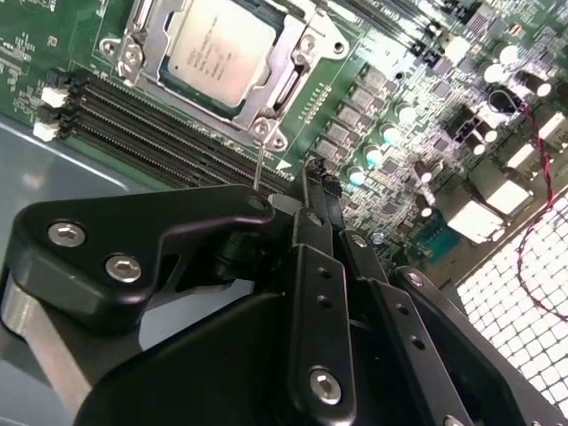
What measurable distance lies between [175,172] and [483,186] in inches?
6.42

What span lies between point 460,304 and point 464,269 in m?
0.019

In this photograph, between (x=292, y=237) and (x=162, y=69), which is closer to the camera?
(x=292, y=237)

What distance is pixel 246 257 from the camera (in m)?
0.109

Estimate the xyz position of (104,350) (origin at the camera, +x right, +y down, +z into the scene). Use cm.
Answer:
(-3.0, 2.3, 6.6)

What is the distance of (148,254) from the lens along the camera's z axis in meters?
0.076

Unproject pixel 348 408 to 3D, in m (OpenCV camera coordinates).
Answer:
(0.010, 0.031, 0.062)

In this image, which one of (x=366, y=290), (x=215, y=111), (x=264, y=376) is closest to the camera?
(x=264, y=376)

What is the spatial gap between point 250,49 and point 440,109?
0.319 ft

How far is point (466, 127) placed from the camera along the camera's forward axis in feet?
0.628

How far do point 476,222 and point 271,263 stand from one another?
0.130 metres

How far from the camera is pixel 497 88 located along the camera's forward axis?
0.617ft

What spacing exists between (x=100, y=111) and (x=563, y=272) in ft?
0.743

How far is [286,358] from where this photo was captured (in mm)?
66

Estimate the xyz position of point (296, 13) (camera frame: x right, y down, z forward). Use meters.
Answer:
(0.006, -0.089, 0.175)

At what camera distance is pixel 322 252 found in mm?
105

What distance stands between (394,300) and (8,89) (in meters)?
0.219

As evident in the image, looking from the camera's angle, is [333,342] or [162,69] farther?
[162,69]

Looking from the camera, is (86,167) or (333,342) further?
(86,167)

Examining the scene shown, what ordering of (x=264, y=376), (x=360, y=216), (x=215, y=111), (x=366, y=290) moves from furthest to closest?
(x=360, y=216) > (x=215, y=111) > (x=366, y=290) > (x=264, y=376)

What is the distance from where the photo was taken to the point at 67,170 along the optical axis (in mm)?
208

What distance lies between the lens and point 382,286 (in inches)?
3.92

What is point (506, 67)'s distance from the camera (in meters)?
0.181
